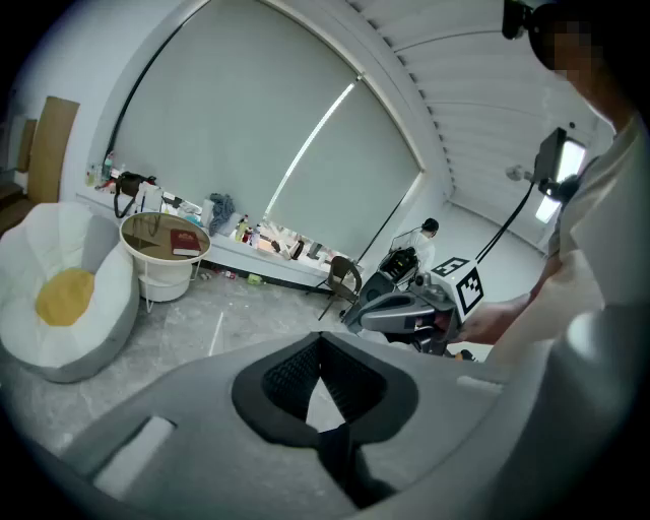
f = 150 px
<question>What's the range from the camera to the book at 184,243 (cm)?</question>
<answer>Roughly 69.8 cm.</answer>
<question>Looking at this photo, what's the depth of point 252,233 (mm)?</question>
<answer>Roughly 1382 mm.</answer>
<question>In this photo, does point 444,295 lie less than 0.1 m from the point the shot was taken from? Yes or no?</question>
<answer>No.</answer>
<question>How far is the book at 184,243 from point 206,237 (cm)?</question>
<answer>Roughly 31.1 cm.</answer>
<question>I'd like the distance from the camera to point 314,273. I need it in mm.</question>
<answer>Roughly 1991 mm.</answer>
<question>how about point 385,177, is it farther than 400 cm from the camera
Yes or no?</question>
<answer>No.</answer>
